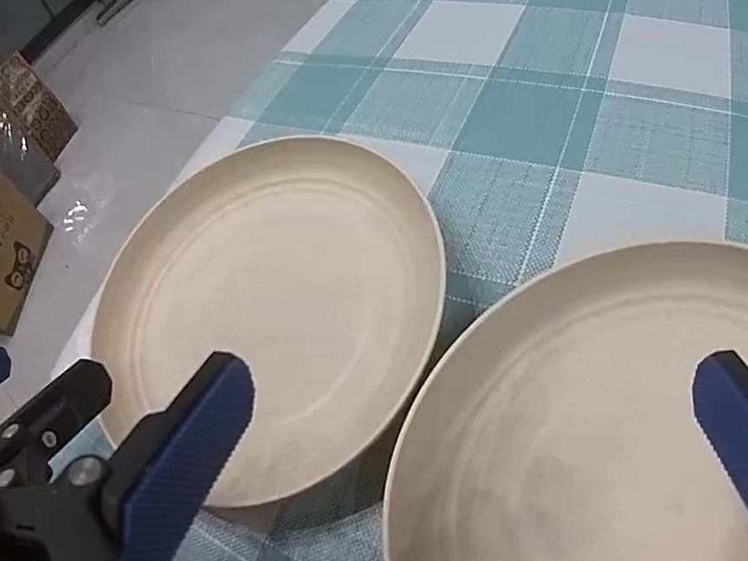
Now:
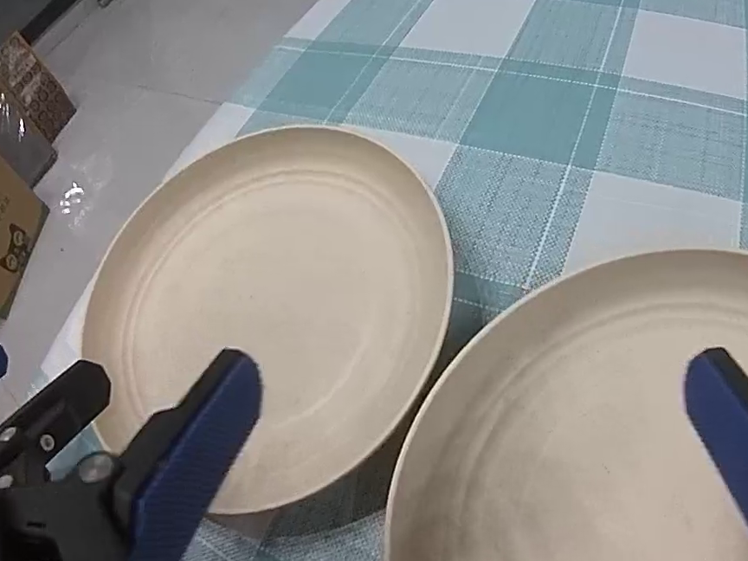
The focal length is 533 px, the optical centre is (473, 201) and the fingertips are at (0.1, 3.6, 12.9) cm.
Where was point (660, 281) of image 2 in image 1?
[647, 274]
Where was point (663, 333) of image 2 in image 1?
[651, 324]
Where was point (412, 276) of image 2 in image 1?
[408, 279]
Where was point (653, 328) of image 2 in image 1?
[641, 320]
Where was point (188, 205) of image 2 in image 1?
[190, 215]
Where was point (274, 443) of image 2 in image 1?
[277, 442]
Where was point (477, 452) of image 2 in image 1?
[476, 448]
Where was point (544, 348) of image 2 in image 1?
[534, 341]
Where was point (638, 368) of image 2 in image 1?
[629, 359]
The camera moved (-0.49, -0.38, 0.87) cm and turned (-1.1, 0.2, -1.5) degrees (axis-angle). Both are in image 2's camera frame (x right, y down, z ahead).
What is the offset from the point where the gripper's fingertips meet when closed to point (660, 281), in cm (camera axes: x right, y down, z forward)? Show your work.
Match in image 1: (647, 274)
Lens distortion: too large to triangulate
Depth by eye ≈ 18.9 cm
Right of the camera ≈ 7.0 cm
Down from the camera ≈ 3.0 cm
Offset = (right, down, depth) − fingertips = (7.0, 3.0, 18.9) − (0.1, 3.6, 12.9) = (6.9, -0.6, 6.0) cm
If I closed now, would that point be between the fingertips? no
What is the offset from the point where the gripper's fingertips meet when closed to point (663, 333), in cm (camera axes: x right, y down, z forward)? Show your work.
Match in image 1: (651, 324)
Lens distortion: too large to triangulate
Depth by eye ≈ 19.0 cm
Right of the camera ≈ 7.3 cm
Down from the camera ≈ 5.1 cm
Offset = (right, down, depth) − fingertips = (7.3, 5.1, 19.0) − (0.1, 3.6, 12.9) = (7.2, 1.5, 6.1) cm
If I closed now, would that point be between the fingertips? no
